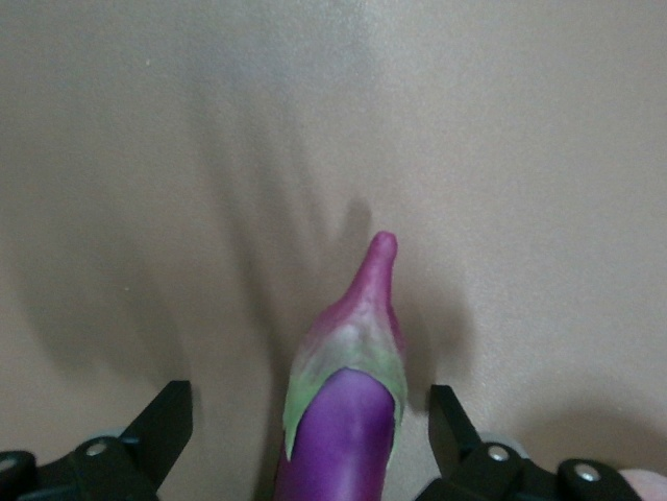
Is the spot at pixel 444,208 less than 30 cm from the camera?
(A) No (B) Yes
(B)
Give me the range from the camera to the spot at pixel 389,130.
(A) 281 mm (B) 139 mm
(B)
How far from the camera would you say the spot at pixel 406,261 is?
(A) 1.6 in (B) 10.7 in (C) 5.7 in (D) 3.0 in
(C)
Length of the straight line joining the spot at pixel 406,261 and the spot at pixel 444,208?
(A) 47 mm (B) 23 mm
(B)
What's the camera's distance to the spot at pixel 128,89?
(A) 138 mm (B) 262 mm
(A)
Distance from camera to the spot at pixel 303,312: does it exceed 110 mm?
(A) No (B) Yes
(B)
